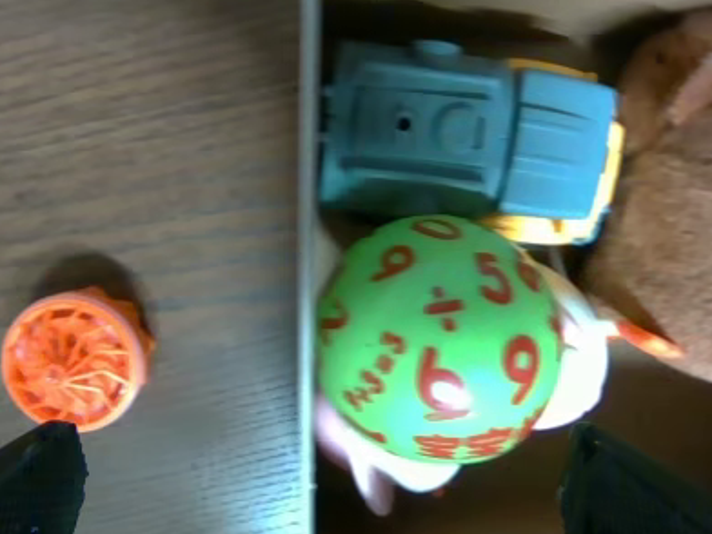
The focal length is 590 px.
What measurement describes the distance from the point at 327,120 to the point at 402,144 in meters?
0.022

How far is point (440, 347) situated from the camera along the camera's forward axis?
0.141 m

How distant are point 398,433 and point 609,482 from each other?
0.220ft

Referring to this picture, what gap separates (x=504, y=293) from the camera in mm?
147

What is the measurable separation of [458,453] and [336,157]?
8.3 centimetres

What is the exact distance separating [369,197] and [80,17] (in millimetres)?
142

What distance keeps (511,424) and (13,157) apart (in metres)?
0.204

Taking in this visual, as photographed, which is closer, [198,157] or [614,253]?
[614,253]

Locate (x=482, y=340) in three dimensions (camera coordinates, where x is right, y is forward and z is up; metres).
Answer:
(0.029, 0.141, -0.017)

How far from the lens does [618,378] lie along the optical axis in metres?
0.249

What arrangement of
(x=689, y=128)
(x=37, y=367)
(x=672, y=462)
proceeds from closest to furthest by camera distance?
1. (x=689, y=128)
2. (x=37, y=367)
3. (x=672, y=462)

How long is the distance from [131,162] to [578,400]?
0.179 m

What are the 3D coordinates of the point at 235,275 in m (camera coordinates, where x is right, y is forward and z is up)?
(-0.049, 0.234, -0.003)

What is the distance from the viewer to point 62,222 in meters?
0.226

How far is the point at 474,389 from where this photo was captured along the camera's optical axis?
0.141 meters

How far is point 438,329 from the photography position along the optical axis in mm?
141

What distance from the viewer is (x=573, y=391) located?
7.03 inches

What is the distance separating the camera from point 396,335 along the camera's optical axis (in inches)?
5.62

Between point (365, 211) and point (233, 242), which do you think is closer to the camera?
point (365, 211)

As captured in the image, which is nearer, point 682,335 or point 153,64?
point 682,335

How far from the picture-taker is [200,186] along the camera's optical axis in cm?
22.8

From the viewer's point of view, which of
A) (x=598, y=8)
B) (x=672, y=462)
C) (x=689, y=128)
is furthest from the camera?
(x=672, y=462)

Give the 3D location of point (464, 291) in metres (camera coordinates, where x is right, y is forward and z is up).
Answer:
(0.026, 0.145, -0.006)
